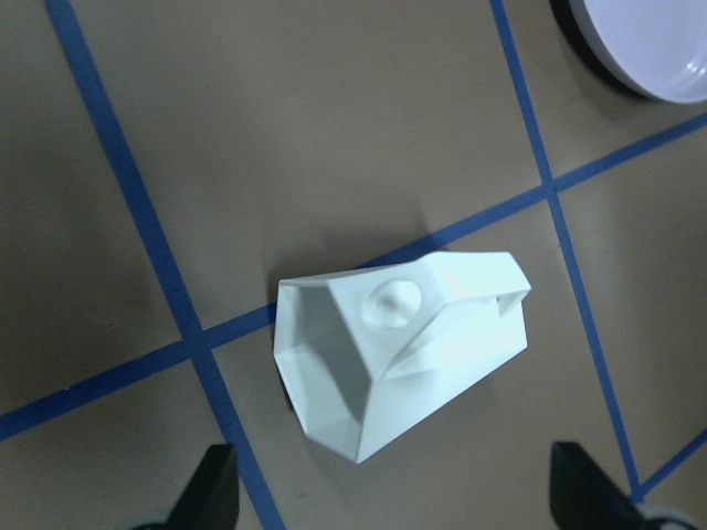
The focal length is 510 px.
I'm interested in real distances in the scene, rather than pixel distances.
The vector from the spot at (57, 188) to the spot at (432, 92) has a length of 7.8 in.
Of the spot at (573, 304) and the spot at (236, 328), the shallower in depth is the spot at (236, 328).
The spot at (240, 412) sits 9.6 in from the camera.
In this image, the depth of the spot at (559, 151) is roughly 13.3 in.
